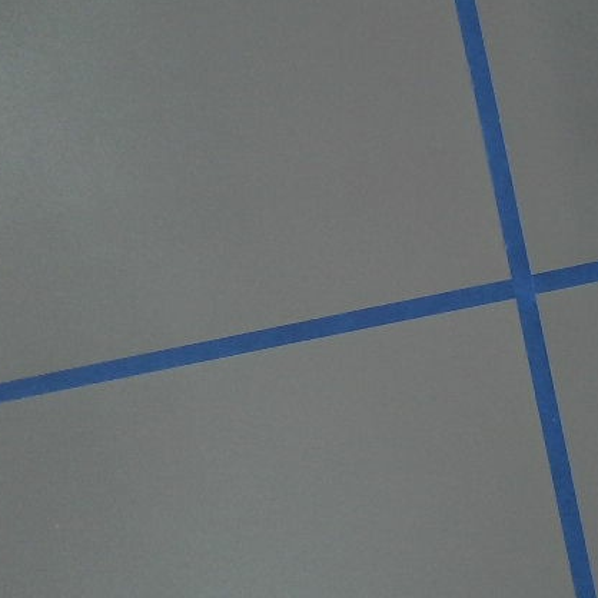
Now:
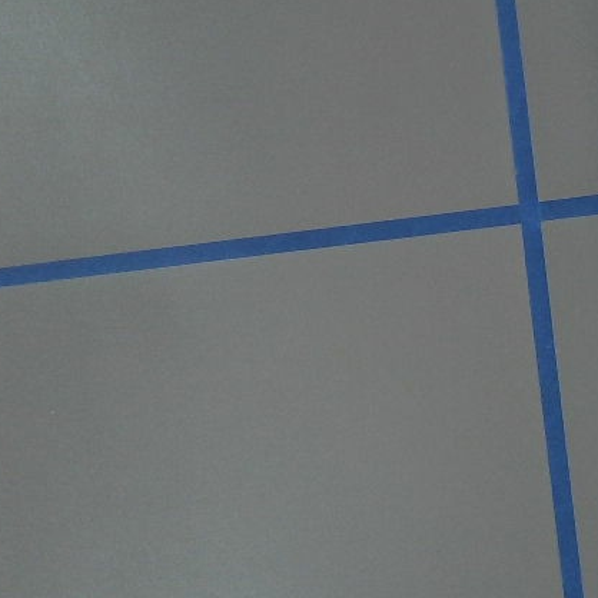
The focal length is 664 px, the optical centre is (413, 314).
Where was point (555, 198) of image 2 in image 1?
[548, 269]
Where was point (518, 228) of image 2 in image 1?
[513, 302]
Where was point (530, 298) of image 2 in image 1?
[531, 372]
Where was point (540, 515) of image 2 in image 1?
[560, 592]
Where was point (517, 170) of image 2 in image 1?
[506, 245]
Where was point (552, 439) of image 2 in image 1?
[566, 514]
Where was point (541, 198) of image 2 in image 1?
[534, 270]
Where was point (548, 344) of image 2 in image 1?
[554, 417]
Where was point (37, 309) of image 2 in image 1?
[34, 423]
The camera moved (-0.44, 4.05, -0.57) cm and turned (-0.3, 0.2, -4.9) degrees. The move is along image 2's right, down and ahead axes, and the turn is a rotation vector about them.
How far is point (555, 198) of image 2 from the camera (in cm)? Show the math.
In image 1: (548, 269)
Lens distortion: small
Without the rotation = (548, 269) rotated by (0.3, -0.2, 4.9) degrees = (549, 277)
Parallax in y = 277 - 198 = 79 px
Pixels from centre = 277 - 314 = -37 px
Depth = (focal length · move down - pixels from centre · move ahead) / parallax = (664 · 4.05 - (-37) · (-0.57)) / 79 = (2689.2 - 21.09) / 79 = 2668.11 / 79 = 33.8 cm
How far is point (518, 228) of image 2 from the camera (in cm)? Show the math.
In image 1: (513, 302)
Lens distortion: small
Without the rotation = (513, 302) rotated by (0.3, -0.2, 4.9) degrees = (511, 307)
Parallax in y = 307 - 228 = 79 px
Pixels from centre = 307 - 314 = -7 px
Depth = (focal length · move down - pixels from centre · move ahead) / parallax = (664 · 4.05 - (-7) · (-0.57)) / 79 = (2689.2 - 3.99) / 79 = 2685.21 / 79 = 34.0 cm
